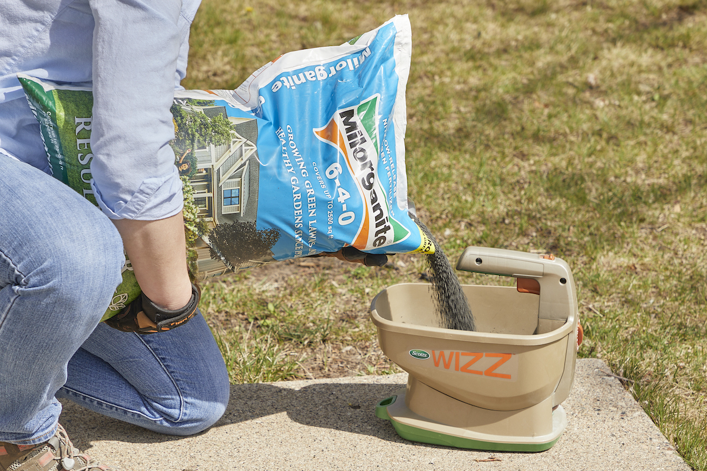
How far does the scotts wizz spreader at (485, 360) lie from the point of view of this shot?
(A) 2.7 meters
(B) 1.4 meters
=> B
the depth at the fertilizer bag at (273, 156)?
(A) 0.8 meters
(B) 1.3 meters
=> B
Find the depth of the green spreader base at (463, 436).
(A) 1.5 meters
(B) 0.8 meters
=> A
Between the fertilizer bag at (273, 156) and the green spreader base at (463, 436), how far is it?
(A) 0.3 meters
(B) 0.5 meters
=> B
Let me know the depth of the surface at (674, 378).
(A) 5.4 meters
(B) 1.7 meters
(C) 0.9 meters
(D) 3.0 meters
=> B
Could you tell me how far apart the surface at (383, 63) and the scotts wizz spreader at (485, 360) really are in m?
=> 0.5 meters
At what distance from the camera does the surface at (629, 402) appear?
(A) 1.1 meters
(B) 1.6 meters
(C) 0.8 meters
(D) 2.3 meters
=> B
